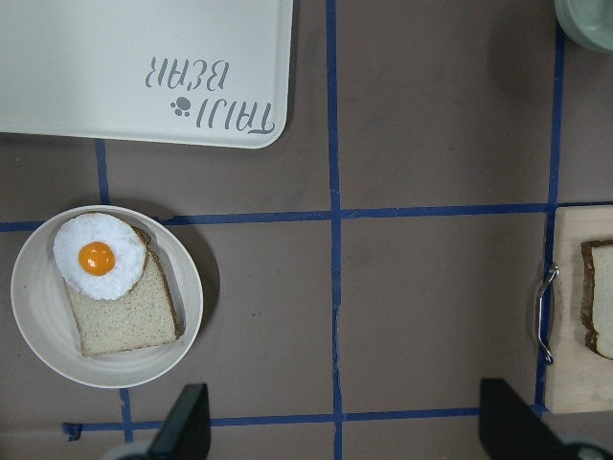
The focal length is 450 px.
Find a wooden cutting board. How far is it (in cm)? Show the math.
Pixel: (579, 376)
Edges: (578, 207), (578, 411)
Size in pixels = 411 - 207 = 204 px
Actual size ≈ 23.5 cm
Depth = focal length × actual size / size in pixels = 450 × 23.5 / 204 = 51.8 cm
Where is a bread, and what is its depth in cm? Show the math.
Pixel: (597, 306)
Edges: (597, 241), (597, 353)
Size in pixels = 353 - 241 = 112 px
Actual size ≈ 12.1 cm
Depth = focal length × actual size / size in pixels = 450 × 12.1 / 112 = 48.6 cm
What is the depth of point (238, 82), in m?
0.45
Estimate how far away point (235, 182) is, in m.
0.47
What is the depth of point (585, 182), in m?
0.48
